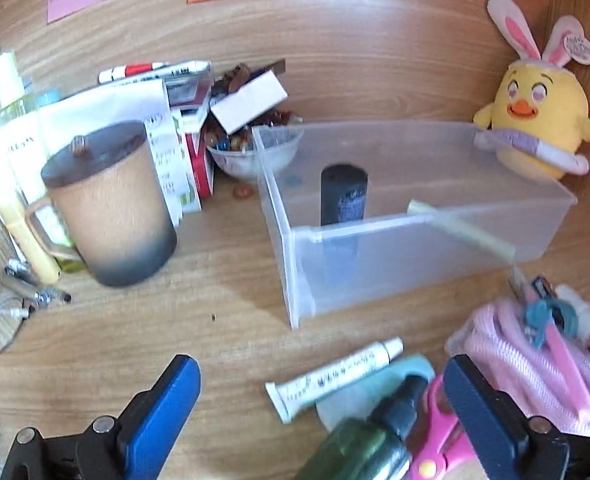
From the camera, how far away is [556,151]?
0.889 feet

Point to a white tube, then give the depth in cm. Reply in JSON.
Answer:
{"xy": [336, 379], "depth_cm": 16.2}

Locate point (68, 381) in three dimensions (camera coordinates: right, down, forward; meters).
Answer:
(-0.169, 0.097, 0.171)

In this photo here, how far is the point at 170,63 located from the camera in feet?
1.02

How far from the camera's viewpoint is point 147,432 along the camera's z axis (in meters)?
0.07

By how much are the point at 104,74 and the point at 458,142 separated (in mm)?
419

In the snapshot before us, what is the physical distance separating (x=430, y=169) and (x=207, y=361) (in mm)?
305

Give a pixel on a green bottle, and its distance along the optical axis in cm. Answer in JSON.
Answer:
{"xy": [359, 464], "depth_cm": 10.5}

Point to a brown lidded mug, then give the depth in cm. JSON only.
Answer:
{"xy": [111, 203], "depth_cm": 19.1}

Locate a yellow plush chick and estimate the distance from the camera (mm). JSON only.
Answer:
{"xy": [540, 118], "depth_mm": 285}

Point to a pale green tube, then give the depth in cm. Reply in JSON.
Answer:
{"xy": [460, 229], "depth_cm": 18.5}

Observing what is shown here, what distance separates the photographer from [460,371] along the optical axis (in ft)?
0.28

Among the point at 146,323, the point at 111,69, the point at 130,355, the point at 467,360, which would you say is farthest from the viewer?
the point at 111,69

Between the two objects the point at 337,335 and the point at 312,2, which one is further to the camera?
the point at 312,2

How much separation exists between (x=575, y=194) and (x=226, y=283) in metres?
0.50

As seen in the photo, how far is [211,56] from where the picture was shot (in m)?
0.32

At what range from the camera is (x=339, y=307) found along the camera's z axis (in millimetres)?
215

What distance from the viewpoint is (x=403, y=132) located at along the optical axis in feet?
0.99

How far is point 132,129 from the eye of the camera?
0.20m

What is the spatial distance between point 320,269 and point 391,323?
0.07 meters

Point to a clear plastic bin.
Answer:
[550, 206]

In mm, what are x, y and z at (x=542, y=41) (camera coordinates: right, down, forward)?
(381, -338, 316)

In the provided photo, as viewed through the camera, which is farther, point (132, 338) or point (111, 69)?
point (111, 69)
